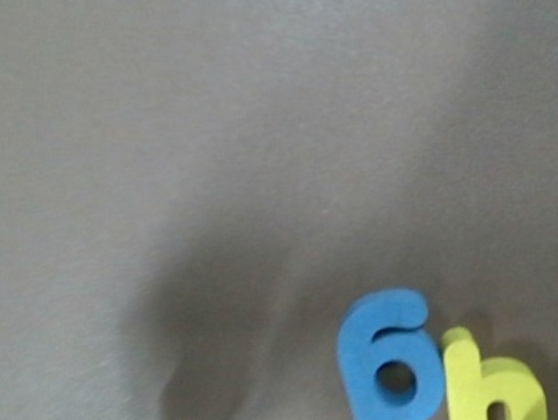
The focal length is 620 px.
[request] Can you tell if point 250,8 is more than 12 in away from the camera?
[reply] Nope
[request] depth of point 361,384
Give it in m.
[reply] The depth is 0.141 m.
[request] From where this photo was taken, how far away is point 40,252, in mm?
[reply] It's 159 mm away.
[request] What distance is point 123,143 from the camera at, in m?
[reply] About 0.152 m.
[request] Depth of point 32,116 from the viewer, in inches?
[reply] Its depth is about 6.1 in.
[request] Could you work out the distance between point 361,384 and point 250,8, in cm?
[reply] ~9.0 cm
